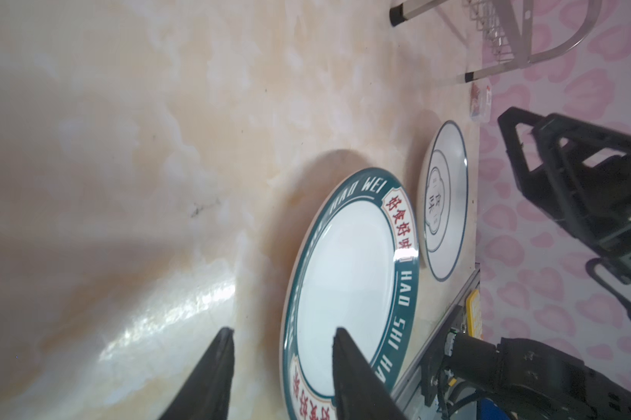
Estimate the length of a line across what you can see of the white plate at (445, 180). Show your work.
Real size ≈ 19.3 cm
Opposite edges: (437, 279), (448, 121)
Size in pixels = √((448 - 437)² + (279 - 121)²) = 158 px
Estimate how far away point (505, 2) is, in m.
0.232
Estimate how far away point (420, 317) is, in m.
0.355
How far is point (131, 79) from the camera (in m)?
0.104
